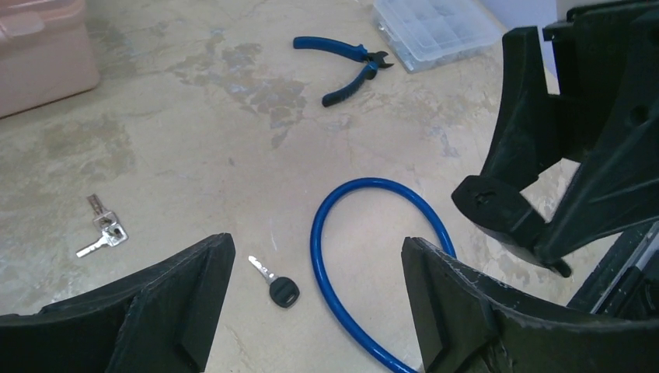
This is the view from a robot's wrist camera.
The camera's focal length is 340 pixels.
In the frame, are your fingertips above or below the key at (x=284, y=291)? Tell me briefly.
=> The fingertips appear above the key at (x=284, y=291) in the frame.
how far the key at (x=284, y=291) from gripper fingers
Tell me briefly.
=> Distance from the fingertips to the key at (x=284, y=291): 8.0 inches.
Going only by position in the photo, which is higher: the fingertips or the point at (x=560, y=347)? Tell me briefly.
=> The fingertips are higher in the photo.
